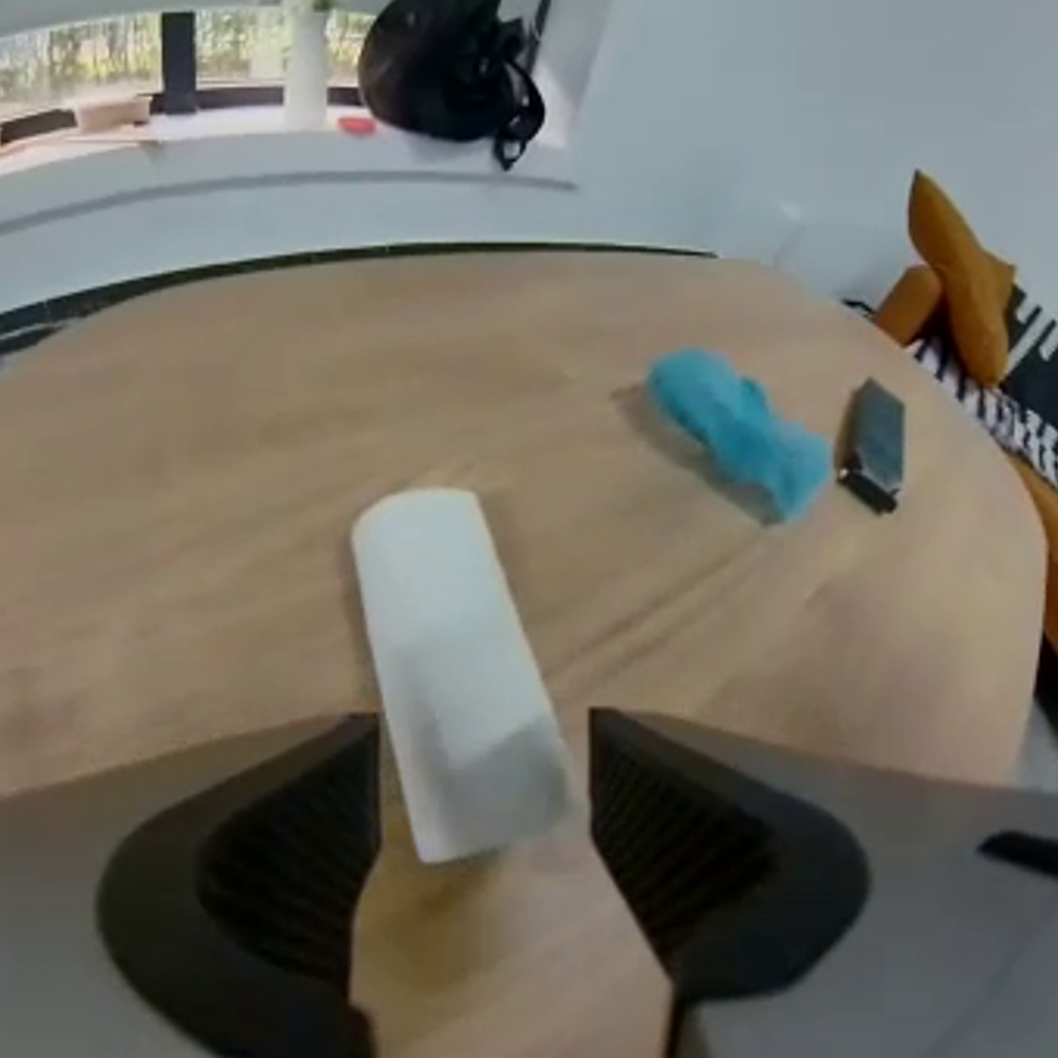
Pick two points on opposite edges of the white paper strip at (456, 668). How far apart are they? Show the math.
Physical size ≈ 4.5 cm
Edges: (377, 691), (530, 648)
Apparent size = sqrt((530 - 377)^2 + (691 - 648)^2) = 159 px
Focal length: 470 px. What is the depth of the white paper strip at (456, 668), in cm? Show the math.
Depth = focal length * physical size / apparent size = 470 * 4.5 / 159 = 13.3 cm
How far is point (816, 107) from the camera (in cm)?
120.0
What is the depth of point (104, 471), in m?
0.163
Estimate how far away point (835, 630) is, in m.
0.184
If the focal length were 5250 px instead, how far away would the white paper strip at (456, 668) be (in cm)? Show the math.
Depth = focal length * physical size / apparent size = 5250 * 4.5 / 159 = 148.6 cm
